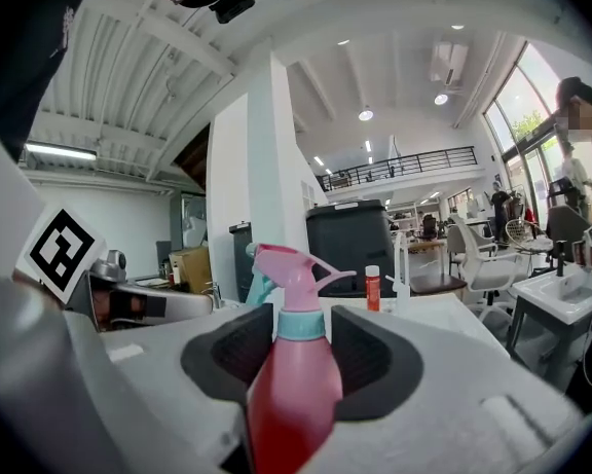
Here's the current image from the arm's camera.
[request] What is the depth value of the spot at 251,153, in cm?
[reply] 79.7cm
[request] Is the spot at 162,188 less than 500cm away from where the picture was taken?
[reply] yep
[request] What's the z-distance of the spot at 291,239 from the camera, in cm?
[reply] 75.6cm
[request] Work out how far the spot at 384,209 is from the camera's viewpoint. Use cm.
[reply] 85.0cm
[request] in the picture how much farther away the spot at 185,238 is than the spot at 190,255
Use cm.
[reply] 60.3cm
